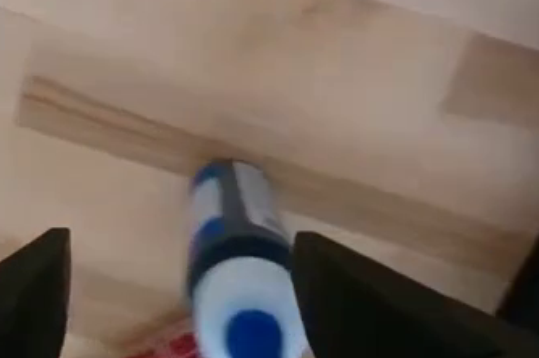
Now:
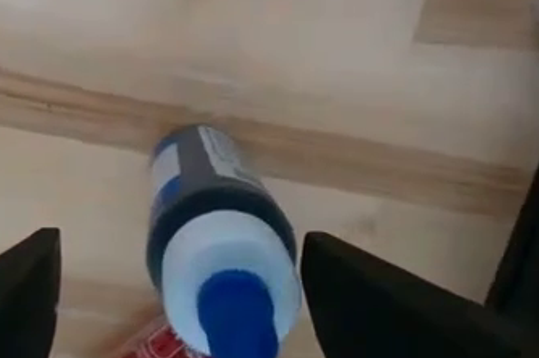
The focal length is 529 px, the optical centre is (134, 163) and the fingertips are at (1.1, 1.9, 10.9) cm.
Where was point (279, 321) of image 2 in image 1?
[286, 356]
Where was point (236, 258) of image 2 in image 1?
[258, 300]
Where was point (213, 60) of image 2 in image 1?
[257, 104]
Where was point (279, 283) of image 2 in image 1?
[290, 324]
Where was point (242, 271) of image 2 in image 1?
[263, 312]
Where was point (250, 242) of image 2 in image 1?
[271, 288]
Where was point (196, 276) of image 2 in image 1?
[225, 312]
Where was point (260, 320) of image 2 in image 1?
[272, 357]
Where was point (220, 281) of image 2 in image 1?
[244, 318]
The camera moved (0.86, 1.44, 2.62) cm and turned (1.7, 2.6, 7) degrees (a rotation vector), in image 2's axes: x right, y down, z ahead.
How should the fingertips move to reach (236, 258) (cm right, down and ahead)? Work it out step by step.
Match in image 1: (258, 300)
Lens distortion: small
Corrected for the turn = (258, 300) rotated by (-1.7, -2.6, -7) degrees = (250, 301)
Shift in y = 301 - 258 = 43 px
Pixels from centre = 301 - 163 = 138 px
Depth = (focal length × move down - pixels from centre × move ahead) / shift = (529 × 1.44 - 138 × 2.62) / 43 = (761.76 - 361.56) / 43 = 400.2 / 43 = 9.3 cm
Right of the camera = (x - centre x) × depth / focal length = (236 - 134) × 9.3 / 529 = 1.8 cm
Down from the camera = (y - centre y) × depth / focal length = (258 - 163) × 9.3 / 529 = 1.7 cm
From the fingertips = (right, down, depth) - fingertips = (1.8, 1.7, 9.3) - (1.1, 1.9, 10.9) = (0.7, -0.2, -1.6) cm
Is that point where the fingertips would close? yes
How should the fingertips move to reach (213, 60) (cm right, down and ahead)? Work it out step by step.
Match in image 1: (257, 104)
Lens distortion: small
Corrected for the turn = (257, 104) rotated by (-1.7, -2.6, -7) degrees = (225, 107)
Shift in y = 107 - 60 = 47 px
Pixels from centre = 107 - 163 = -56 px
Depth = (focal length × move down - pixels from centre × move ahead) / shift = (529 × 1.44 - (-56) × 2.62) / 47 = (761.76 - (-146.72)) / 47 = 908.48 / 47 = 19.3 cm
Right of the camera = (x - centre x) × depth / focal length = (213 - 134) × 19.3 / 529 = 2.9 cm
Down from the camera = (y - centre y) × depth / focal length = (60 - 163) × 19.3 / 529 = -3.8 cm
From the fingertips = (right, down, depth) - fingertips = (2.9, -3.8, 19.3) - (1.1, 1.9, 10.9) = (1.8, -5.7, 8.4) cm
Is that point where the fingertips would close? no
